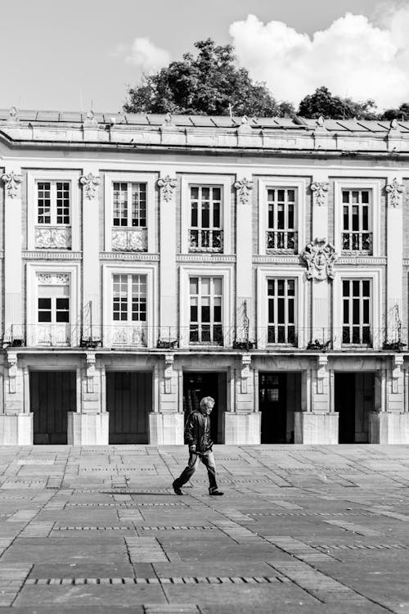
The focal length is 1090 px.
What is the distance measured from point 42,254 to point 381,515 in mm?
22728

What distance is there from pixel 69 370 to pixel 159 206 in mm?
6854

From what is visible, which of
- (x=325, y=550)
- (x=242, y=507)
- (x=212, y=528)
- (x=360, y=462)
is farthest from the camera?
(x=360, y=462)

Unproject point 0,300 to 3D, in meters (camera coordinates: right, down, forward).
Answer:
(-7.37, -0.25, 39.38)

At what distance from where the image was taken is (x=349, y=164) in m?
41.1

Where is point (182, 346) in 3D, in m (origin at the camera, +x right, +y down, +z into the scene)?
(-0.83, 1.46, 40.19)

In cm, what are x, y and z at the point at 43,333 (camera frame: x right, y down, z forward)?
(-584, 97, 3962)

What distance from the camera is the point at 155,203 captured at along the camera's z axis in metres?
40.2

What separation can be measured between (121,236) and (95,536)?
1003 inches

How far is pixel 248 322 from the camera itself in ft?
133

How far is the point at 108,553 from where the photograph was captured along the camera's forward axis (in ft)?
43.5

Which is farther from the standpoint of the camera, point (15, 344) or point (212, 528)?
point (15, 344)

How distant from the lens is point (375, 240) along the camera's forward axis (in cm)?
4125

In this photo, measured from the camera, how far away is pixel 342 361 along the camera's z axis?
4078 cm

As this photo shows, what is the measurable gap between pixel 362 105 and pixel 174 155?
92.9 feet

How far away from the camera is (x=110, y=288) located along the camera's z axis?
4000 centimetres

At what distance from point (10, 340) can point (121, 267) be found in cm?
482

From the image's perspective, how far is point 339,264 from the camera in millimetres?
41219

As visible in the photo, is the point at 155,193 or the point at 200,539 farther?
the point at 155,193

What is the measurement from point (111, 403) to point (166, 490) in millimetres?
17462

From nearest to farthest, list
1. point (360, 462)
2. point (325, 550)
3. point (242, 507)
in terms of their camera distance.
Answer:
point (325, 550)
point (242, 507)
point (360, 462)

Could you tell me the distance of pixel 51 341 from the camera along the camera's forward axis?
39625 millimetres

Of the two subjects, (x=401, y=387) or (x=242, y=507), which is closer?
(x=242, y=507)
